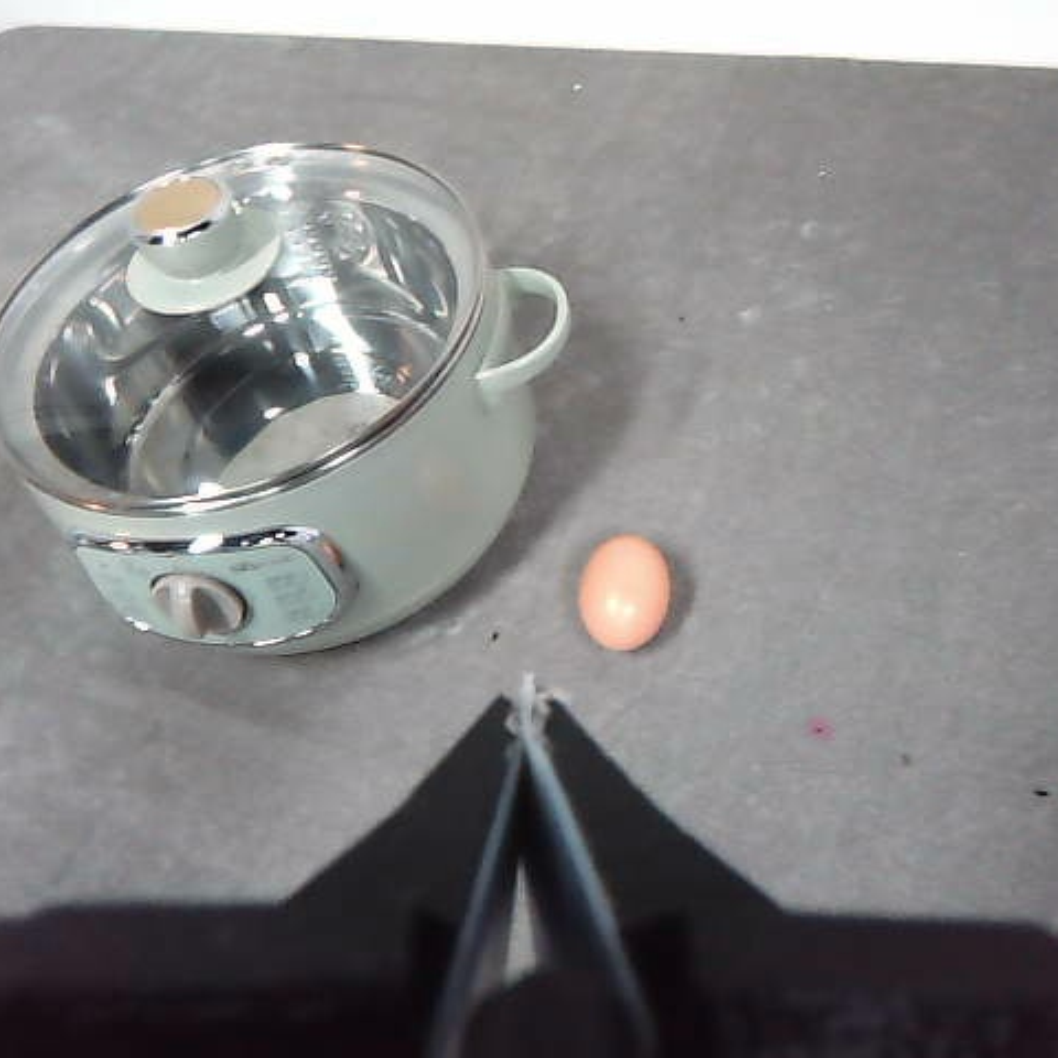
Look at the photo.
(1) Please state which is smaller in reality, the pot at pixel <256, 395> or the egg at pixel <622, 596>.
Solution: The egg.
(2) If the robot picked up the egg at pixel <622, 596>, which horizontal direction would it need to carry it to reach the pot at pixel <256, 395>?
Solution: Left.
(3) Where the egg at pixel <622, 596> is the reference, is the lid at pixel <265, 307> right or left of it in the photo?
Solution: Left.
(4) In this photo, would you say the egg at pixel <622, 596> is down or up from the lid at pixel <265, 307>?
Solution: Down.
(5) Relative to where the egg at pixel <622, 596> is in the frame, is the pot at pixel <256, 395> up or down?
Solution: Up.
